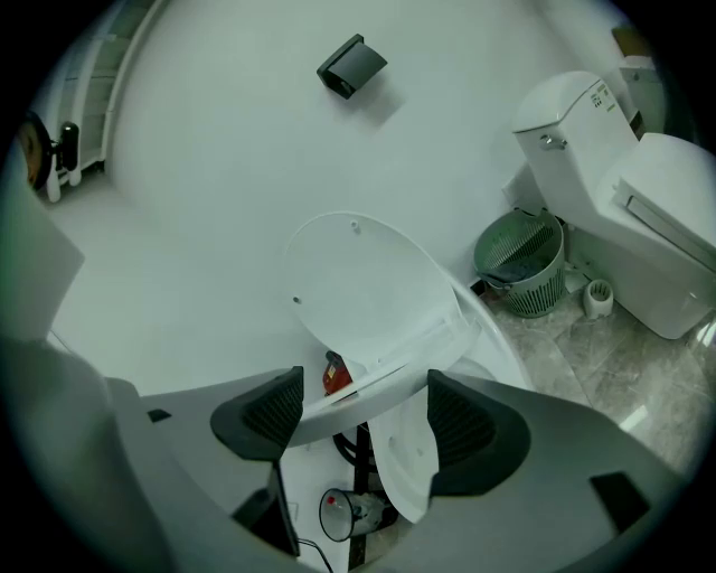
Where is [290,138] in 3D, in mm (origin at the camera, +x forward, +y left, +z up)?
(454, 248, 527)

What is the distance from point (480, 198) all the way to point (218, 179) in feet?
3.557

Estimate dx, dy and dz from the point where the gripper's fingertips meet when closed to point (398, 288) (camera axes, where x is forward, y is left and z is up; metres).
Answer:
(0.265, -0.092, 0.052)

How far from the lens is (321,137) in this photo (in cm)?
45.6

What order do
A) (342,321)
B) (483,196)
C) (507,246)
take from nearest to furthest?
(342,321) → (483,196) → (507,246)

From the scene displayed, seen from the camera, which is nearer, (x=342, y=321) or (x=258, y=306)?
(x=342, y=321)

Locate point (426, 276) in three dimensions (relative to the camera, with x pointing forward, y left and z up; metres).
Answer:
(0.335, -0.136, 0.022)

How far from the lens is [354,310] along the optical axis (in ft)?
1.404

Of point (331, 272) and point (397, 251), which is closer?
point (397, 251)

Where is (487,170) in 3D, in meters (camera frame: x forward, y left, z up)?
(0.470, -0.473, 0.439)

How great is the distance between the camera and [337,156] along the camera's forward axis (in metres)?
0.496

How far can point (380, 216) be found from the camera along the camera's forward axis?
2.023 ft

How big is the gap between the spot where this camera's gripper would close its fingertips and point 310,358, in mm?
991

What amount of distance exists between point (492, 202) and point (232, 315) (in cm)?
137.5

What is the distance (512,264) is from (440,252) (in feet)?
1.239

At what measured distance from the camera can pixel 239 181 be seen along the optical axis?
53.8 centimetres

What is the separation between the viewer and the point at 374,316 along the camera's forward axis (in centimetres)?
42.4

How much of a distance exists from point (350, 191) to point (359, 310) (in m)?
0.434

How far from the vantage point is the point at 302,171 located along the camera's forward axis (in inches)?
20.77

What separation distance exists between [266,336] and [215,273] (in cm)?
48.4

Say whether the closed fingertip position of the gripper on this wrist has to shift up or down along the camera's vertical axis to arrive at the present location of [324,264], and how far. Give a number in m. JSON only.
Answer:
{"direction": "up", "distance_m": 0.106}

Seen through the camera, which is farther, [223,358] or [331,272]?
[223,358]

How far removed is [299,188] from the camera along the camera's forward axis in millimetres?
565

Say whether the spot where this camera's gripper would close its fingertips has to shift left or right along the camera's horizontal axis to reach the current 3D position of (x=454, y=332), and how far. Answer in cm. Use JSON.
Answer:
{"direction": "right", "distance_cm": 22.1}

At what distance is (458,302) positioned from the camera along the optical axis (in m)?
0.344

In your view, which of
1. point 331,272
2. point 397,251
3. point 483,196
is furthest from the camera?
point 483,196

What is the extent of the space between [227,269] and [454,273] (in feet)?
3.885
